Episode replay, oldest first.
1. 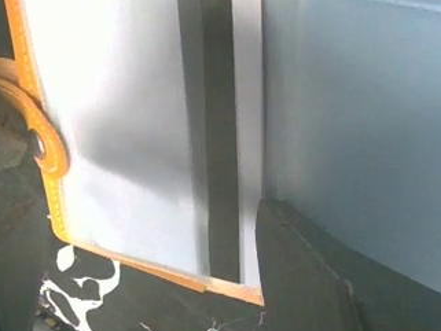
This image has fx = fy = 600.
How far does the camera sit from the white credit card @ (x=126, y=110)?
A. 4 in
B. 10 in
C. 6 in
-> C
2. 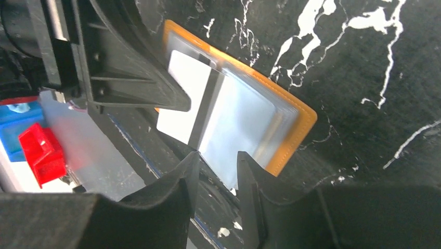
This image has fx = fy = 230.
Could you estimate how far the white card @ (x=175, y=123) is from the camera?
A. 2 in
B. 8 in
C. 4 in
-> B
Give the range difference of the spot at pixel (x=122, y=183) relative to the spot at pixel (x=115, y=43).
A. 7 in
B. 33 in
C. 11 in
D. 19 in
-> C
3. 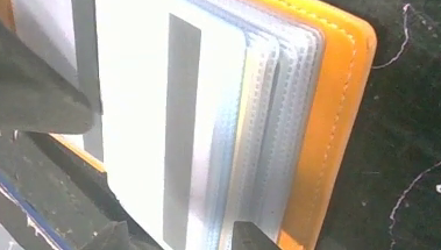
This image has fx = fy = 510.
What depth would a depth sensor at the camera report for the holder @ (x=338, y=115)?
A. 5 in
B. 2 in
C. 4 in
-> A
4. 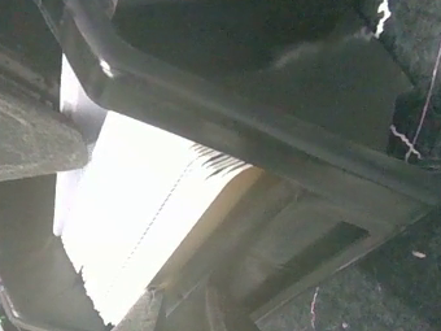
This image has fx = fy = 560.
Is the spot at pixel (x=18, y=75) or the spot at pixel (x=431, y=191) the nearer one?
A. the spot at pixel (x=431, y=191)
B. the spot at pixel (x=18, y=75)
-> A
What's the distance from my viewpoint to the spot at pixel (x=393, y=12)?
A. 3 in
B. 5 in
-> B
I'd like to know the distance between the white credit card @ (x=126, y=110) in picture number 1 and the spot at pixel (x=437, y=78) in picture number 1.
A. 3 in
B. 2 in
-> A
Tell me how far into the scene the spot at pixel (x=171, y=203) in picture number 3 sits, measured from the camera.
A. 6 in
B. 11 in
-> A
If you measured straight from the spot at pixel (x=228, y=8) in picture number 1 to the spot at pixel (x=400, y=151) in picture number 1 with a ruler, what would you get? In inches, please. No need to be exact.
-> 2 in
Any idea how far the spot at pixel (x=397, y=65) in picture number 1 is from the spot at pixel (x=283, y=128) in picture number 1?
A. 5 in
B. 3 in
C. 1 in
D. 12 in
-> C
